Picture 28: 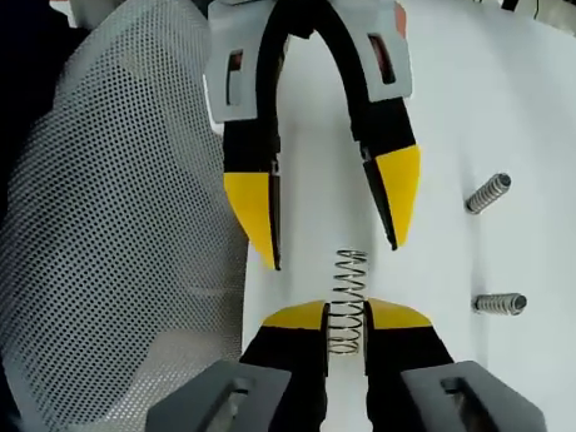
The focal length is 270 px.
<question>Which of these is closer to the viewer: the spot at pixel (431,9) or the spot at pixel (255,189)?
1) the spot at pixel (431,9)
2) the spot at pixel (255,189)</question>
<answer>2</answer>
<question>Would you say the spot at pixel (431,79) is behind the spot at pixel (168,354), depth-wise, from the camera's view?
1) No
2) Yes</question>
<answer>2</answer>
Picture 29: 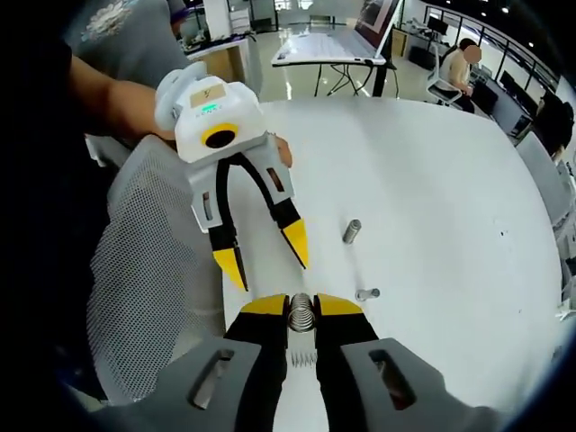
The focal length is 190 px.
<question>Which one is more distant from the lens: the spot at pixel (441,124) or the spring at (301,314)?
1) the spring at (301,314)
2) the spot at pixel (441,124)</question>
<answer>2</answer>
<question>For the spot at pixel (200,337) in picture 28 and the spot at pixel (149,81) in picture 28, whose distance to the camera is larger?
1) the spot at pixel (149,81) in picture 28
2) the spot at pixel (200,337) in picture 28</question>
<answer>2</answer>
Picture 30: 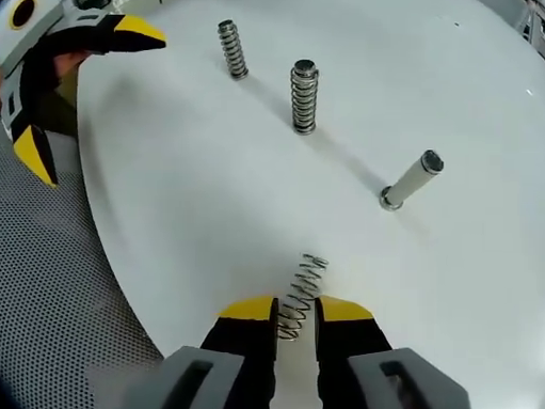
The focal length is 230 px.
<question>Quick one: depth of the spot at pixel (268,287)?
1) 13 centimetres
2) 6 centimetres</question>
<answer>1</answer>
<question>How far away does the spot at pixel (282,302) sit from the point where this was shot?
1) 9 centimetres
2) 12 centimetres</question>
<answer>2</answer>
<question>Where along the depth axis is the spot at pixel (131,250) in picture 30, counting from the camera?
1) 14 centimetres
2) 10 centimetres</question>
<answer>1</answer>
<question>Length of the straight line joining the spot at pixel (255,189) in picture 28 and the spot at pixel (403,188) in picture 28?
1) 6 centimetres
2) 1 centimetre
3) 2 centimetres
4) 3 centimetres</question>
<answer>1</answer>
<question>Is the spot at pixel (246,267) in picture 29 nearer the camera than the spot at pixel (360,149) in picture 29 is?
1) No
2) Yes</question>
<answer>2</answer>
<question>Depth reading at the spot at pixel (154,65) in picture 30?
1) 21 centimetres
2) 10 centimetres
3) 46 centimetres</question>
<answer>1</answer>
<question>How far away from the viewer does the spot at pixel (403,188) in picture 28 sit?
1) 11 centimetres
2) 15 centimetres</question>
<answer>1</answer>
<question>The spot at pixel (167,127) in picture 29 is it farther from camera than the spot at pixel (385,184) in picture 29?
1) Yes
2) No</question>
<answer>2</answer>
